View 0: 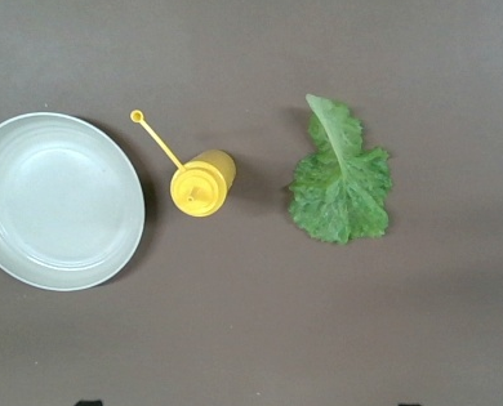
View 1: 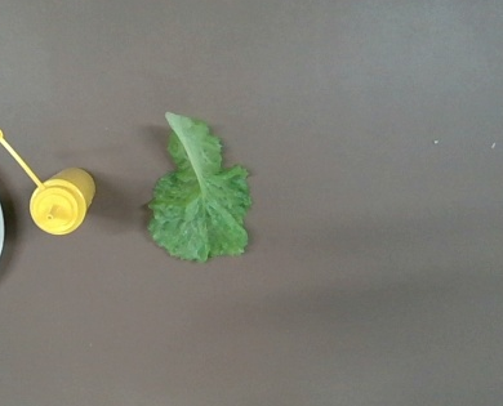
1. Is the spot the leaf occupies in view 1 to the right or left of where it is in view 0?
left
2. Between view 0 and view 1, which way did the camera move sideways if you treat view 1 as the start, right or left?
left
